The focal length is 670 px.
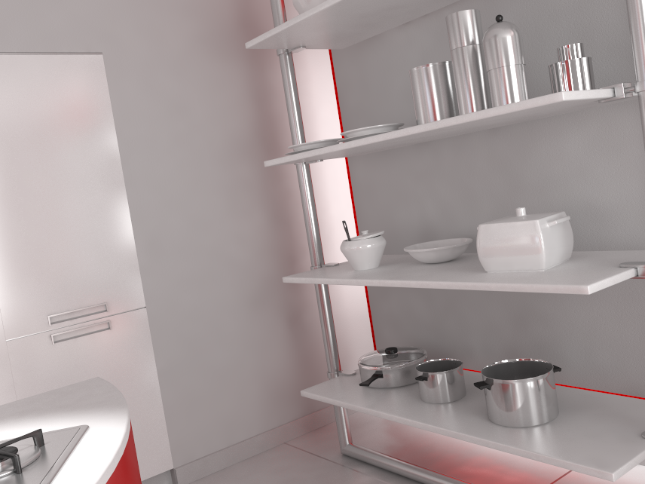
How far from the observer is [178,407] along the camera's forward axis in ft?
10.5

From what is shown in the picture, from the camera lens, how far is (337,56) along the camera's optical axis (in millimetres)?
3265

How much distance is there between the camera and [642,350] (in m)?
2.27

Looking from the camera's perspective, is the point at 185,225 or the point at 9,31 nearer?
the point at 9,31

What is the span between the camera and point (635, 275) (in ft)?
6.16

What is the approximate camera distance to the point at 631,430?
2.02 metres

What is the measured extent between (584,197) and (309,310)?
5.69ft

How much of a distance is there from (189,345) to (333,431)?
92 cm

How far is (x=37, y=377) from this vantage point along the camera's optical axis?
111 inches

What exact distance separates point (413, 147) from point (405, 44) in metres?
0.45

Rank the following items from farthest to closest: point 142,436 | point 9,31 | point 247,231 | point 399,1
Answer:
point 247,231 → point 142,436 → point 9,31 → point 399,1

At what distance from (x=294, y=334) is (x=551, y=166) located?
67.4 inches

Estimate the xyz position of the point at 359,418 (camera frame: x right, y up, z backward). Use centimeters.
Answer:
(21, -97, -369)

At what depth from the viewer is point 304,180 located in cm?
309

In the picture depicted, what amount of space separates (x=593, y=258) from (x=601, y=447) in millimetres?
579

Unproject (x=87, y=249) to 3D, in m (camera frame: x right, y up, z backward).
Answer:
(-1.03, -0.03, -2.96)

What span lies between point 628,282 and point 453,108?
839 mm

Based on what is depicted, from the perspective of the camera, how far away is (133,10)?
3108 millimetres

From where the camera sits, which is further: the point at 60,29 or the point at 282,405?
the point at 282,405

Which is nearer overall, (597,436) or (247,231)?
(597,436)

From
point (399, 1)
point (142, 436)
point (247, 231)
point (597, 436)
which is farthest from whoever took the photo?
point (247, 231)

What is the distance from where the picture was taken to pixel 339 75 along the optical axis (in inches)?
129

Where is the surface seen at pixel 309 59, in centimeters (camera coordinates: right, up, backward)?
(-7, 101, -370)
